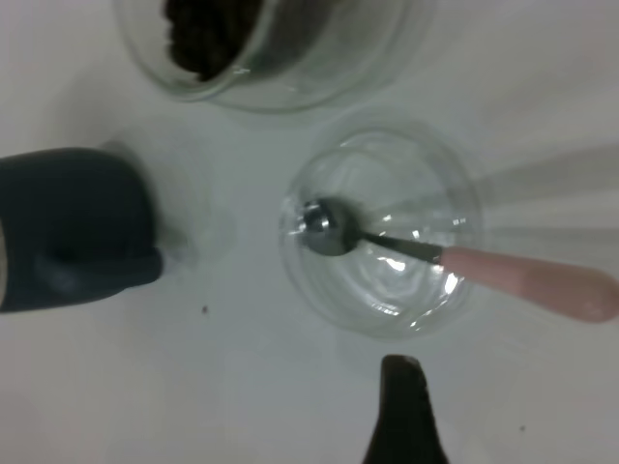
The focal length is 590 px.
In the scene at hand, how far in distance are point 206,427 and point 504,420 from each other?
0.19 metres

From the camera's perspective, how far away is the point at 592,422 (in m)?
0.20

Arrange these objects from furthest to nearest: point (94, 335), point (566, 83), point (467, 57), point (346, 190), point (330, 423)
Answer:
point (94, 335) → point (330, 423) → point (346, 190) → point (467, 57) → point (566, 83)

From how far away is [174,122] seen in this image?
0.33 metres

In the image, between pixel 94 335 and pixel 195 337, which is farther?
pixel 94 335

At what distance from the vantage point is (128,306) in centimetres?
39.4

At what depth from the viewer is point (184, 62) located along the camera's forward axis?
22.0 cm

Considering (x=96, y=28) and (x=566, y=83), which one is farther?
(x=96, y=28)

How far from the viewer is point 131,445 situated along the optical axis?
1.379 feet

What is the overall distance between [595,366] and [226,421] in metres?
0.21

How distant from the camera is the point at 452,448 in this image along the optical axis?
0.24 m

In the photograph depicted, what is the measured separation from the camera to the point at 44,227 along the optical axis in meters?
0.30

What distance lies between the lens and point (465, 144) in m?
0.22

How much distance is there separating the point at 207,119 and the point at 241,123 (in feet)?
0.09

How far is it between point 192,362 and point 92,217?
0.11 metres

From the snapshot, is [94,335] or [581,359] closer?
[581,359]

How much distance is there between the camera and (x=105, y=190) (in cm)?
33.2

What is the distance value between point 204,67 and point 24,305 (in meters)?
0.18

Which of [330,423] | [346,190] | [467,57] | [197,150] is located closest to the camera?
[467,57]

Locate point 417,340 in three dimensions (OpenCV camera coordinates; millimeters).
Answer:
(47, 43, 248)

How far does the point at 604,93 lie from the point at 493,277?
68 millimetres

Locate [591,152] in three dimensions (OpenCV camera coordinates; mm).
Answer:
(93, -28, 193)

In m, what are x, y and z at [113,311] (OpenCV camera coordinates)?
(-0.131, 0.051, 0.408)
